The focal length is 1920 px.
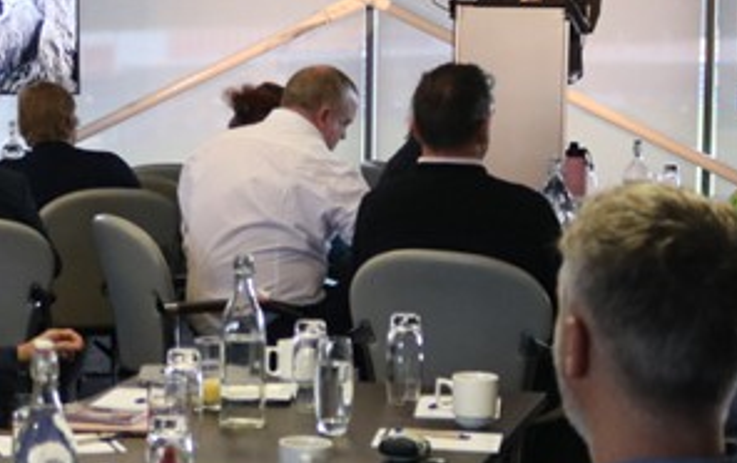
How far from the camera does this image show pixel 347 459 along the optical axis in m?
3.65

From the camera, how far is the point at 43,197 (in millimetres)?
7510

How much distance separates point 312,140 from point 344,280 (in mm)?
532

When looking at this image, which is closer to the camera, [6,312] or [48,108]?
[6,312]

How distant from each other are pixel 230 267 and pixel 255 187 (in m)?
0.29

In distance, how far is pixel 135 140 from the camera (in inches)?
462

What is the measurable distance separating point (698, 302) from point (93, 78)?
10123mm

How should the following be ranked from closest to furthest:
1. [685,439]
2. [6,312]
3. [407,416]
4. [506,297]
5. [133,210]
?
[685,439]
[407,416]
[506,297]
[6,312]
[133,210]

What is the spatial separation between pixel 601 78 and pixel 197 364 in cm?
739

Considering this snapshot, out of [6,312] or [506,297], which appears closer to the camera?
[506,297]

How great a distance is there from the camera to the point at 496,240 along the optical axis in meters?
5.46

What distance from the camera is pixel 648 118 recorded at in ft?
36.5

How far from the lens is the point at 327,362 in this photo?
388 cm

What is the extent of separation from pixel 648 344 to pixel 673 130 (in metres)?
9.40

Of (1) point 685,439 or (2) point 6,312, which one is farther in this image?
(2) point 6,312

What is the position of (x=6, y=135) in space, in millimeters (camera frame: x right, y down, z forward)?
(-2292, -608, 12119)

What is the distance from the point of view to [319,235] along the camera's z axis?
655 cm

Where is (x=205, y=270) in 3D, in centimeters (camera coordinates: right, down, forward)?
(-56, 13, 660)

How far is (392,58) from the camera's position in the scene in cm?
1142

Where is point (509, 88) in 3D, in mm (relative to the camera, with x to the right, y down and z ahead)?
(485, -494, 6722)

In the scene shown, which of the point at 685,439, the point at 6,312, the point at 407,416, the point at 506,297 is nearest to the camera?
the point at 685,439

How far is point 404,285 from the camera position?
16.5ft

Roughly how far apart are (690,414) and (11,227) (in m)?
4.52
